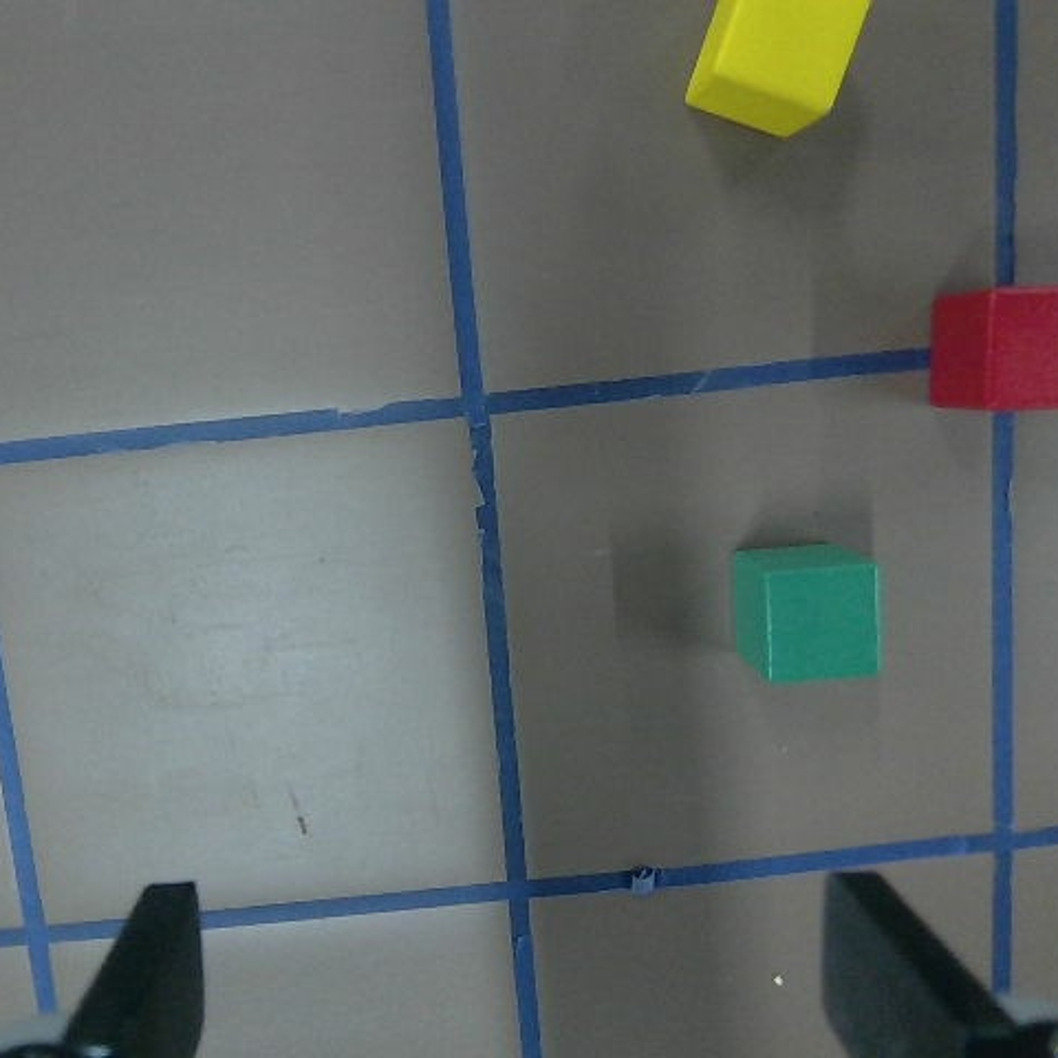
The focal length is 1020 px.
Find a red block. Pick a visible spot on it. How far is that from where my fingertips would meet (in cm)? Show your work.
Where the fingertips would meet: at (503, 898), depth ≈ 16.0 cm
Red block: at (1015, 347), depth ≈ 41.4 cm
Forward = object depth − fingertip depth = 41.4 − 16.0 = 25.4 cm
Right of the fingertips ≈ 22.7 cm
Down from the fingertips ≈ -13.2 cm
Straight-line distance = √(forward² + right² + down²) = √(25.4² + 22.7² + (-13.2)²) = 36.5 cm
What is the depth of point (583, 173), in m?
0.45
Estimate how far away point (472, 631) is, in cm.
48.2
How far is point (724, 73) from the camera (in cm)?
39.7
